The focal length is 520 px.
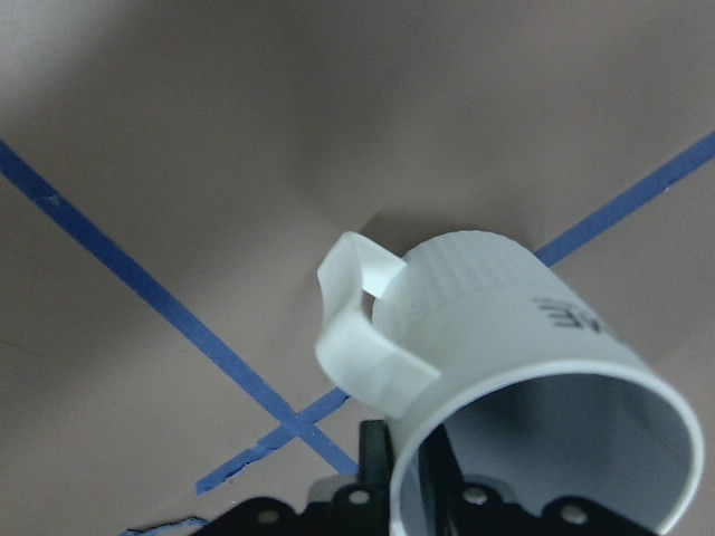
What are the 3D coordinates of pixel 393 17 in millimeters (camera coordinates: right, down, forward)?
(11, -85, 175)

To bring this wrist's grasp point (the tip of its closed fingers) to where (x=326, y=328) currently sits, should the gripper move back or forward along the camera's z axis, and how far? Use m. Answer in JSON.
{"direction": "back", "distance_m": 0.024}

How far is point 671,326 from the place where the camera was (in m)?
0.234

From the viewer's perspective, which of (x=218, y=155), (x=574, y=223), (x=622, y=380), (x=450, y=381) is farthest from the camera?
(x=574, y=223)

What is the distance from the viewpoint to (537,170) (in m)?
0.200

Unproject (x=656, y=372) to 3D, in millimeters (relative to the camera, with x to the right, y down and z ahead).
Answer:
(139, 50, 244)

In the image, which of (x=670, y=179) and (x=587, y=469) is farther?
(x=670, y=179)

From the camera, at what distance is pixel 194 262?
0.206 metres

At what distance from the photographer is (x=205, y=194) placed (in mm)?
195

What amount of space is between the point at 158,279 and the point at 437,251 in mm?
112

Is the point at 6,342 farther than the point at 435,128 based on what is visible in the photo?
Yes

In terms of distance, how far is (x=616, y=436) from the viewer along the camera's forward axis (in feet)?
0.528

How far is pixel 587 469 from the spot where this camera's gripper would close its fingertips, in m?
0.061

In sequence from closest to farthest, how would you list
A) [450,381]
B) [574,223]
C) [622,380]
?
[450,381]
[622,380]
[574,223]

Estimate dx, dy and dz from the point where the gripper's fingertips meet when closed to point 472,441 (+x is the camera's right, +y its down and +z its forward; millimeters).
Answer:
(29, 6, 30)

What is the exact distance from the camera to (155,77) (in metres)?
0.177

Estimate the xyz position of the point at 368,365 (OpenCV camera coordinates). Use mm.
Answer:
(1, 25, 130)

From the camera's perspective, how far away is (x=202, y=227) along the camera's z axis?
200mm

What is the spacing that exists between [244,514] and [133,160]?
0.135 metres

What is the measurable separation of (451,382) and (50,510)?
0.237 meters

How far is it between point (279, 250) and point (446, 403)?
108 mm

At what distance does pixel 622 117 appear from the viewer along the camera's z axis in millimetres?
194

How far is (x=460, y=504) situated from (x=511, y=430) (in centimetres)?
8.7

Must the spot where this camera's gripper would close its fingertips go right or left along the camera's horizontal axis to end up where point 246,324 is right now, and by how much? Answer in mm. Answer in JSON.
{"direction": "left", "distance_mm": 61}

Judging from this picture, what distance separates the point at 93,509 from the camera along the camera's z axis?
254 millimetres

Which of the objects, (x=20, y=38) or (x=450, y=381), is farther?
(x=20, y=38)

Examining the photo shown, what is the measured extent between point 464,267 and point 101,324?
15.0 cm
